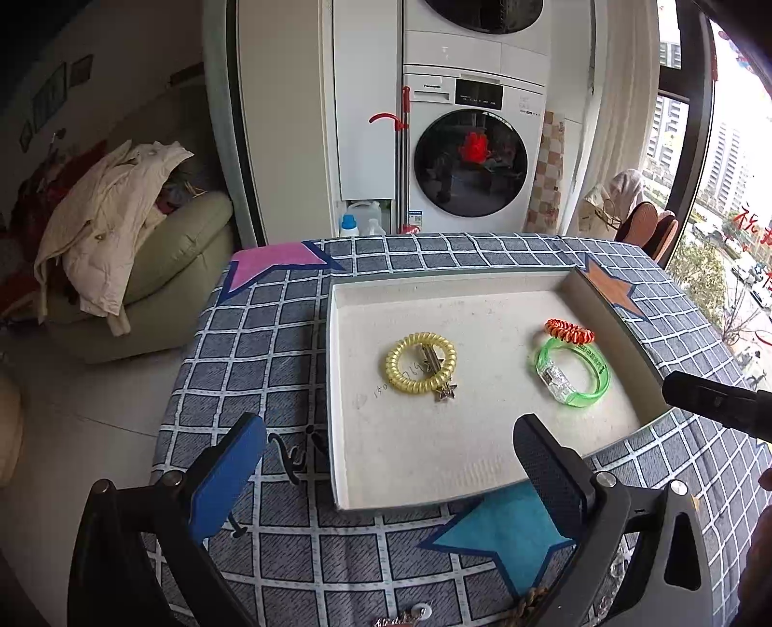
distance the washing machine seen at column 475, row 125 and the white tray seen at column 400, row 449 121.3 centimeters
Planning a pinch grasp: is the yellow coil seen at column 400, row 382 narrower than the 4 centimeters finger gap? no
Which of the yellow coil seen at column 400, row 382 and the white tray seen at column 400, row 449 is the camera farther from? the yellow coil
